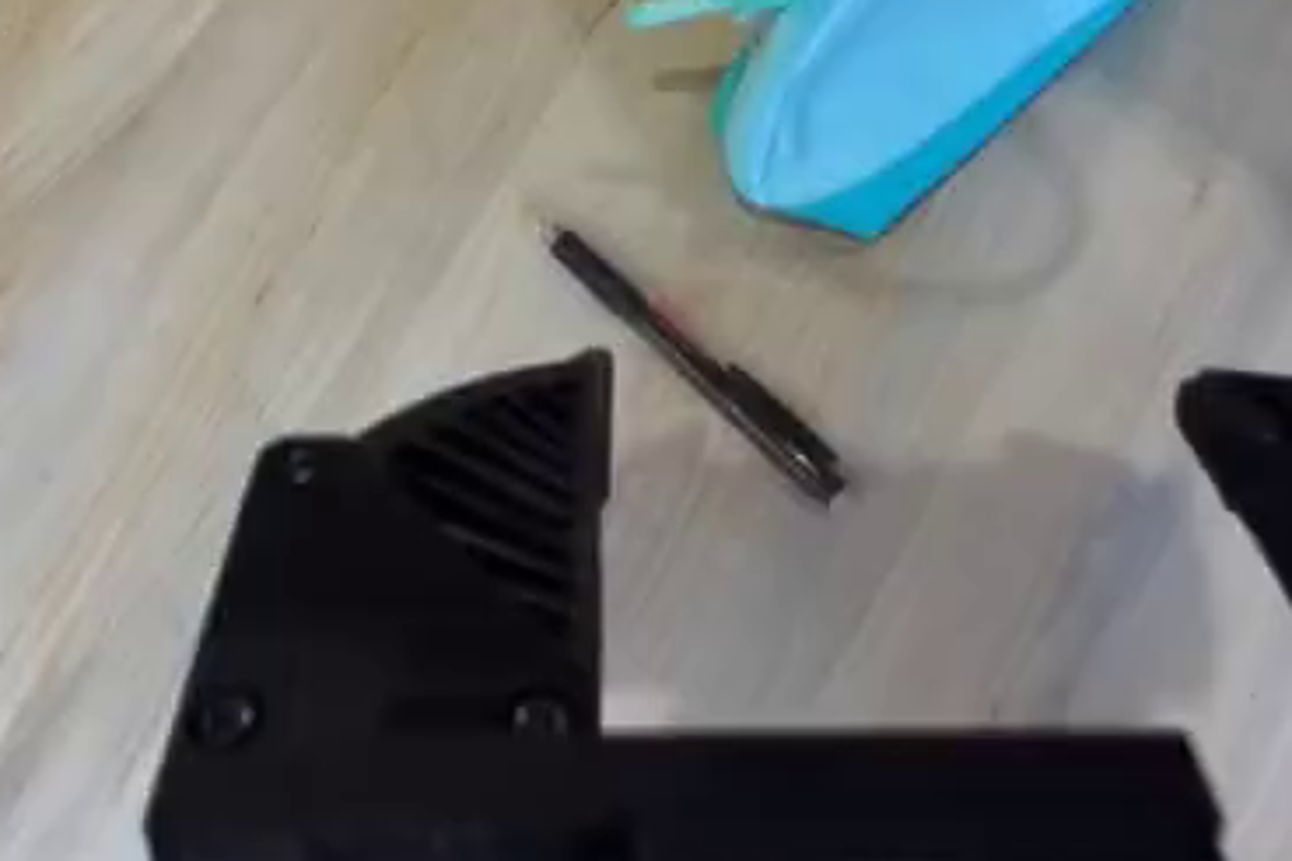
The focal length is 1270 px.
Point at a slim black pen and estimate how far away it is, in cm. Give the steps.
Location: (695, 358)
Edge pixels: (551, 223), (840, 493)
Span in pixels = sqrt((840 - 551)**2 + (493 - 223)**2) = 396 px
Actual span ~ 13.3 cm
Depth = focal length * actual span / span in pixels = 1270 * 13.3 / 396 = 42.7 cm
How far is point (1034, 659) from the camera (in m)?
0.395
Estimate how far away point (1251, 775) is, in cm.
37.9
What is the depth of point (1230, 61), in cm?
43.3
